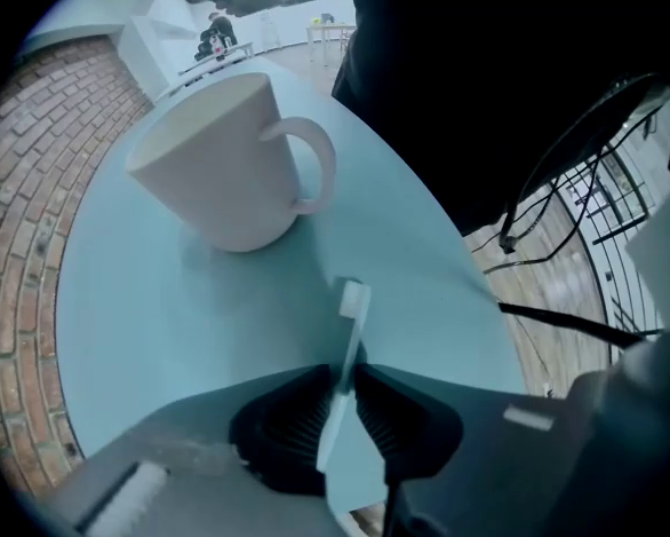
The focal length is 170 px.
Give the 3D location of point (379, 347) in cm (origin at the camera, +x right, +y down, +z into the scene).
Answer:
(2.6, 4.7, 9.4)

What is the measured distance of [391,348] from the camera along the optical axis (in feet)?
0.31

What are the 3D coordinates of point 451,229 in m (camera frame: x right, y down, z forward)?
(0.088, -0.031, 0.117)

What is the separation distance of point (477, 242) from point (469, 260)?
3.870 ft

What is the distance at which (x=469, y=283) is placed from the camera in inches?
4.21

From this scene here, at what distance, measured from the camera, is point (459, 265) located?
0.363 ft

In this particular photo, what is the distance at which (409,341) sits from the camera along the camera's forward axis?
0.312 ft

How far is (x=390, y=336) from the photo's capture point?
9.6 centimetres

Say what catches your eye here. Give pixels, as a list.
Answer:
- toothbrush [356, 299]
- cup [234, 162]

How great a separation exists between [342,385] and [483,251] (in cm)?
127.7

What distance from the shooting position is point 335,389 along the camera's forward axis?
9.5cm

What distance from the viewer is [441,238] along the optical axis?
115 millimetres

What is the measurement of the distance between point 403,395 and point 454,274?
0.09m

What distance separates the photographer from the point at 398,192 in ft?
0.41
